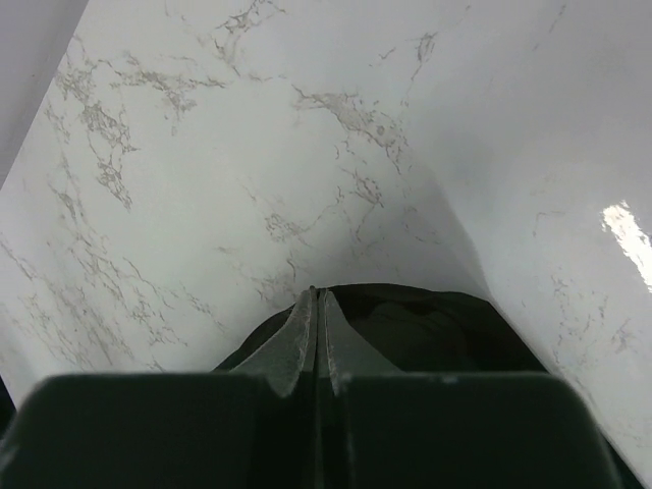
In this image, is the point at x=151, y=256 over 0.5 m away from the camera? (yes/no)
No.
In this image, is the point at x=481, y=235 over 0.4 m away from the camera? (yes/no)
No.
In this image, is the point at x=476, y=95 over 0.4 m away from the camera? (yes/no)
No.
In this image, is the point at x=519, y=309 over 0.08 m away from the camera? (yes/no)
Yes.
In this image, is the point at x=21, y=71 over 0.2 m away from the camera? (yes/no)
Yes.
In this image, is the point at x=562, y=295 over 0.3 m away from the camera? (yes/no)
No.
